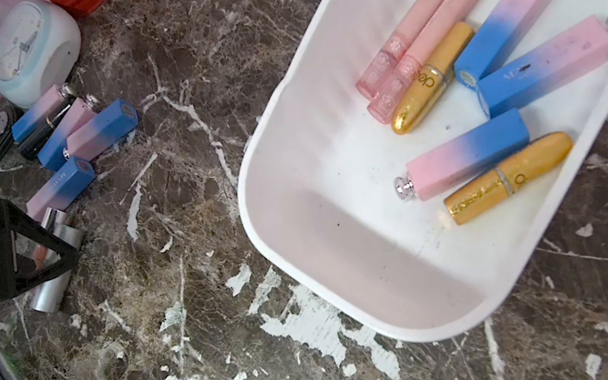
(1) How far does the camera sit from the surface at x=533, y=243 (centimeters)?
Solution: About 17.1 centimeters from the camera.
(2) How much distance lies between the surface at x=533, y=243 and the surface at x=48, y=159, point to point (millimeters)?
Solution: I get 431 millimeters.
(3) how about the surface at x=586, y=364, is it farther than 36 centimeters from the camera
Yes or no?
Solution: No
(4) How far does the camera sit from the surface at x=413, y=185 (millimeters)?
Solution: 255 millimeters or so.
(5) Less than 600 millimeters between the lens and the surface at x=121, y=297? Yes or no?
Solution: Yes
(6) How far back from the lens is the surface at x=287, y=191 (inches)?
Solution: Maybe 11.1 inches.
